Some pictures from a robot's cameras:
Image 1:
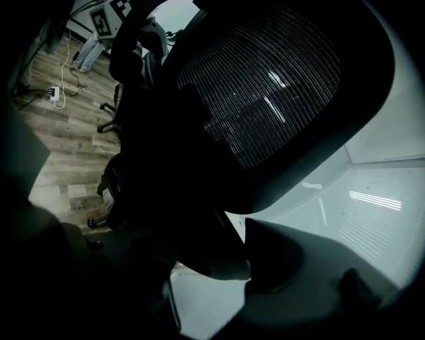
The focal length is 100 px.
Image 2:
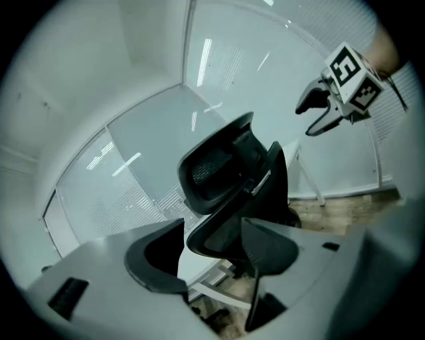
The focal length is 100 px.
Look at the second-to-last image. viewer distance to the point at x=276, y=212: 92.2 cm.
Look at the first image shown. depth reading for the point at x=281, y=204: 91.7 cm.
